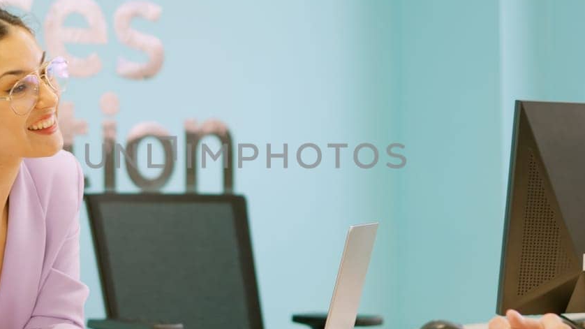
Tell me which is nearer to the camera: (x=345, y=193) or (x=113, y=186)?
(x=113, y=186)

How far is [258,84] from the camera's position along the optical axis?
379cm

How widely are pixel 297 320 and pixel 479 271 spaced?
136cm

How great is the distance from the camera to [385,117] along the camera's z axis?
167 inches

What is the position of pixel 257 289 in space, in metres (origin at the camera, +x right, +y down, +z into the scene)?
(-0.10, 0.35, 2.89)

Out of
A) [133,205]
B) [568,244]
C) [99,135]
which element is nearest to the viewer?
[568,244]

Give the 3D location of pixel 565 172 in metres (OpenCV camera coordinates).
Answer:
(0.50, 0.02, 1.91)

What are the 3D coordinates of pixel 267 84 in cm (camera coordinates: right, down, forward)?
(-9, -29, 382)

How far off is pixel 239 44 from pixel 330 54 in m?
0.46

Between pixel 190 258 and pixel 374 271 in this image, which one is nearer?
pixel 190 258

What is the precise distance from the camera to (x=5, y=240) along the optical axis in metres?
1.95

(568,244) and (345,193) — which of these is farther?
(345,193)

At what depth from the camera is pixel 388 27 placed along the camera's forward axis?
4.26m

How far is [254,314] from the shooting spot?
2.86m

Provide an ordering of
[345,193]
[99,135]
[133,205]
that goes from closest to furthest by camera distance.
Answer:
[133,205] < [99,135] < [345,193]

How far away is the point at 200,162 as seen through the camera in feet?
11.8

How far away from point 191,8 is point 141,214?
43.6 inches

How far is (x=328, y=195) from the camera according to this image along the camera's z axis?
400 centimetres

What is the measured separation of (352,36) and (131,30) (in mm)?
1051

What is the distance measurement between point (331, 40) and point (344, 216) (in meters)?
0.69

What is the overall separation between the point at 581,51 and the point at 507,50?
0.29m

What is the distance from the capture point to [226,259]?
2.85 m

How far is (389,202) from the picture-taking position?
4249mm
